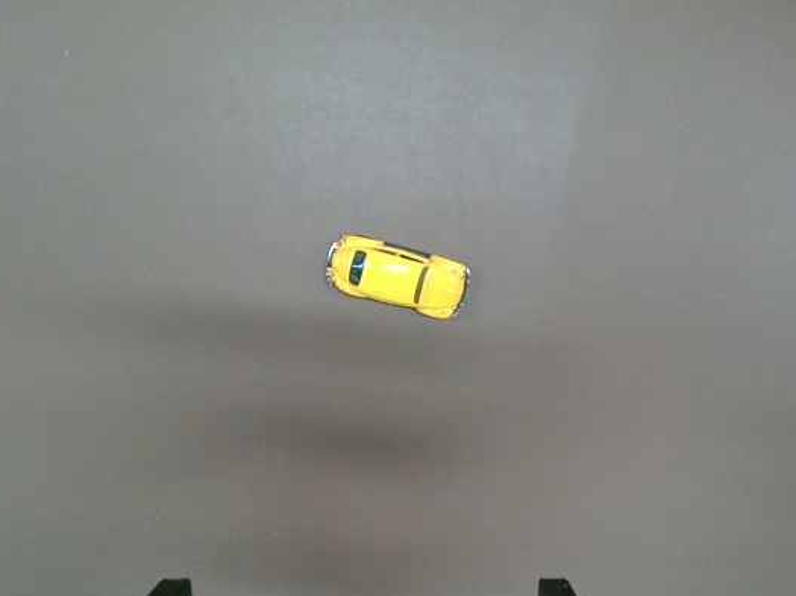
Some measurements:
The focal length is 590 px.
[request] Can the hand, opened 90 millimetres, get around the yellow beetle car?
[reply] yes
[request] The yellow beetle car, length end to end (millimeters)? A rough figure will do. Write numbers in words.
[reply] one hundred ten millimetres
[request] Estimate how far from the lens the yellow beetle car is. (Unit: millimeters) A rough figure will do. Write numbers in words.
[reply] four hundred forty-two millimetres
